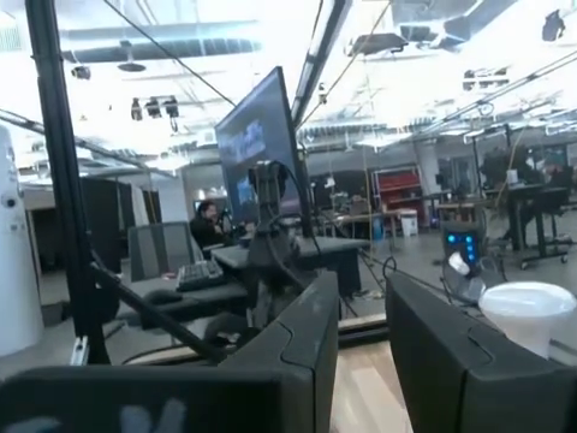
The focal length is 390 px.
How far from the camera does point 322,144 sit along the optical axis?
5.02 m

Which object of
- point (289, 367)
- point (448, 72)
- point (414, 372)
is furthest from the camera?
point (448, 72)

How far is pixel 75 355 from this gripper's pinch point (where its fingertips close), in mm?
752

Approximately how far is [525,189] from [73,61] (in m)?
5.21

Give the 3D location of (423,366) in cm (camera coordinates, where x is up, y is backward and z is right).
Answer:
(-3.0, -7.5, 2.7)

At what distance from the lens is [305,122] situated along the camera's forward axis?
504.5 centimetres

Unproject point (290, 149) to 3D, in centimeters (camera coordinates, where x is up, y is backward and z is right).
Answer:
(18.9, -111.3, 0.7)

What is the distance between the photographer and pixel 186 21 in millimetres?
4074

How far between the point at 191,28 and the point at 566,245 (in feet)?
16.31

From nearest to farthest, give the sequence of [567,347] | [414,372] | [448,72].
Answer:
[414,372], [567,347], [448,72]

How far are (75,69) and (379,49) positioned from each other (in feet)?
10.99

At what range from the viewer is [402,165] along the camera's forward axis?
495.0 cm

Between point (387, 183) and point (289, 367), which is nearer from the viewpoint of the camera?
point (289, 367)

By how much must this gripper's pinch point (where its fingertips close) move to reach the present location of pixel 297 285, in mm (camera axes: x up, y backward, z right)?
(-80, -456, -7)

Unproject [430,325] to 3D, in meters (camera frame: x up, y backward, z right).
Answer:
(-0.021, -0.071, 0.027)

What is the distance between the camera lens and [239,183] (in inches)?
60.99

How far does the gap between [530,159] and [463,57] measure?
5.142 feet

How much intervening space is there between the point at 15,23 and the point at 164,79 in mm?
1563

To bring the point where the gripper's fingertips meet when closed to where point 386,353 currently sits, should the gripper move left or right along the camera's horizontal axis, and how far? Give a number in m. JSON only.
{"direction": "right", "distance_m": 0.162}

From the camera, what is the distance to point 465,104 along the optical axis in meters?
4.87

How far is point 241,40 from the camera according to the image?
4.20 metres

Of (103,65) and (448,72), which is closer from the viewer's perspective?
(103,65)

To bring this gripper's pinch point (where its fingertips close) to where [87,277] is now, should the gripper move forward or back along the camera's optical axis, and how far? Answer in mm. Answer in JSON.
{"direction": "forward", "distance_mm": 623}

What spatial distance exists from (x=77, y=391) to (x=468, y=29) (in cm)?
525.5

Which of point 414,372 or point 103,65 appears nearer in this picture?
point 414,372

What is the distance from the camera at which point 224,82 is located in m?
4.83

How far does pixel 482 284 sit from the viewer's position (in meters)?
3.30
